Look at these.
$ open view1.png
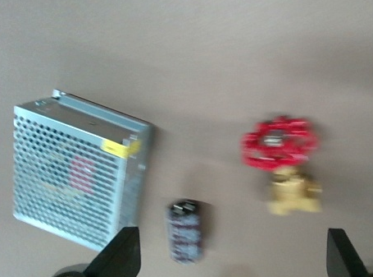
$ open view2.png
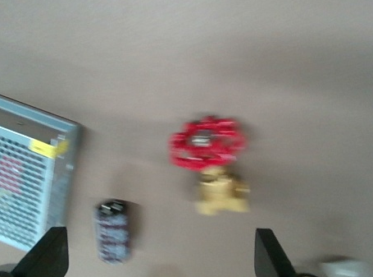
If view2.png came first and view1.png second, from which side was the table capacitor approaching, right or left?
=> Left.
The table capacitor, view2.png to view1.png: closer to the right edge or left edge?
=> Right edge.
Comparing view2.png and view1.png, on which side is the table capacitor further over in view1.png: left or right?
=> Right.
